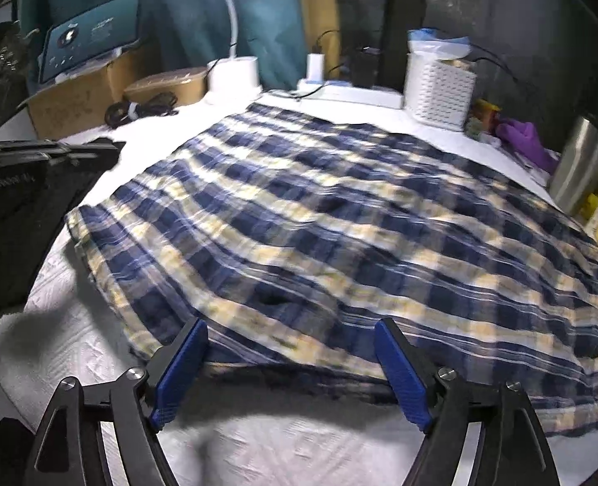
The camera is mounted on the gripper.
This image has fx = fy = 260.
Query: Camera distance of the point at <176, 385>? Report lengths in mm.
Result: 70 millimeters
Query: How far apart, point to point, are the point at <221, 413> and the point at <204, 465>? Report lengths in mm.
Result: 31 millimeters
Query: What's the camera's distance to the point at <330, 423>? Report lengths in mm.
Result: 99 millimeters
Query: How far is the point at <221, 413> from me, looking through this camera? Report lengths in mm.
Result: 101 millimeters
Query: Need depth of the point at <320, 392> from the camera. Report lengths in mm.
Result: 105 millimeters
